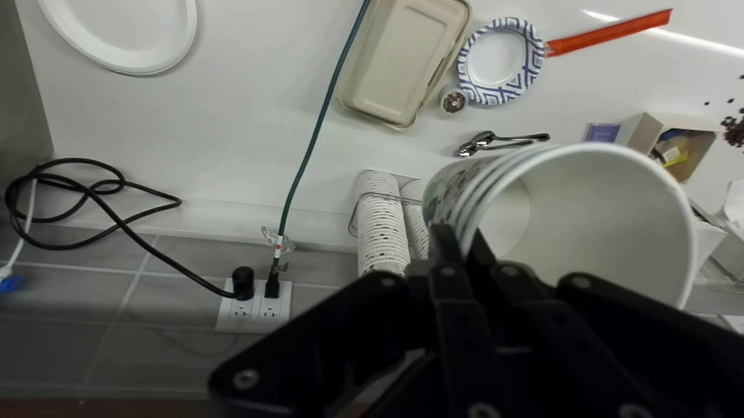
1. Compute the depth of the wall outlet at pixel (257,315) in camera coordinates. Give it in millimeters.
719
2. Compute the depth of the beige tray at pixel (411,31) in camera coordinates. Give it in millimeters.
652
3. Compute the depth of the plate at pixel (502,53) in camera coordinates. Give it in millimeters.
755
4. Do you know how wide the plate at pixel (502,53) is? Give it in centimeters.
15.4
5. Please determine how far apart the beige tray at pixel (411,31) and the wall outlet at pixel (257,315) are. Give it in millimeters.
524
